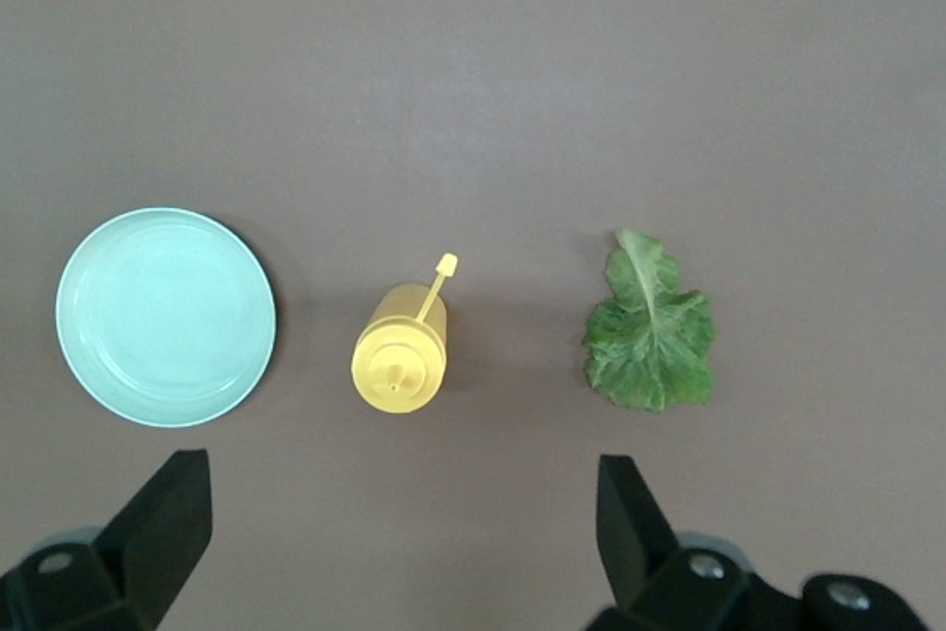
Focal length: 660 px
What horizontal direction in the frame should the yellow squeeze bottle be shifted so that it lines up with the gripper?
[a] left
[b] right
[b]

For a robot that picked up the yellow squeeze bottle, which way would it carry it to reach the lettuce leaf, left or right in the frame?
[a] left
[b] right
[b]

